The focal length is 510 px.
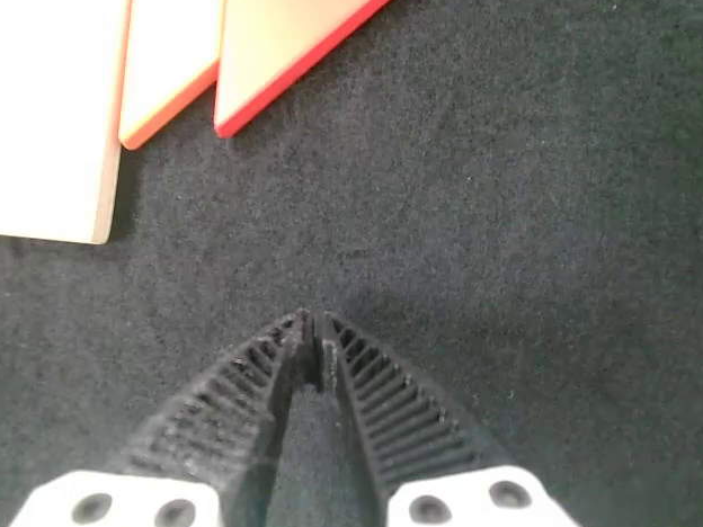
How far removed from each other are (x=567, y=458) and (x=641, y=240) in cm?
6.0

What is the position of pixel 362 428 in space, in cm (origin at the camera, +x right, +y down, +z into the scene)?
(0.2, 2.9, 9.1)

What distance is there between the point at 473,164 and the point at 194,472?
0.329 feet

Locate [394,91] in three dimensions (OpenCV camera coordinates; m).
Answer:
(0.012, -0.047, 0.140)

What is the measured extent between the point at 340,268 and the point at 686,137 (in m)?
0.098

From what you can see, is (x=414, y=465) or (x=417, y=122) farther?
(x=417, y=122)

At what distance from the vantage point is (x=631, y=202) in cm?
13.6

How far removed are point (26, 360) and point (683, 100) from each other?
0.621ft

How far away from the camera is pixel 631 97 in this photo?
13.8 cm

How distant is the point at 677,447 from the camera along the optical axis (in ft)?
0.429

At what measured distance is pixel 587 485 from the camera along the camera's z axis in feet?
0.429

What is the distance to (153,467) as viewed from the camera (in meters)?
0.081

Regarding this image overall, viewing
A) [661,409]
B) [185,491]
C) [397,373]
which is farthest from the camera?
[661,409]

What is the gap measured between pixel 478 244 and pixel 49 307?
0.382 feet

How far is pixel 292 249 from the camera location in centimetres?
13.7

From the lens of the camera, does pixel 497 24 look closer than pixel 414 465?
No

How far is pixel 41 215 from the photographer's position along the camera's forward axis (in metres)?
0.135

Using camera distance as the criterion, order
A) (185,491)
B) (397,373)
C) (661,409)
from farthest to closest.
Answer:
(661,409) → (397,373) → (185,491)

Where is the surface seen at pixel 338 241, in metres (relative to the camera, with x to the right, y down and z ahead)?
(-0.003, -0.006, 0.137)

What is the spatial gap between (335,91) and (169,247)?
0.062 m

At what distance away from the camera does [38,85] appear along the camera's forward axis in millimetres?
139

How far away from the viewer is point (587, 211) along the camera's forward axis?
0.446 feet
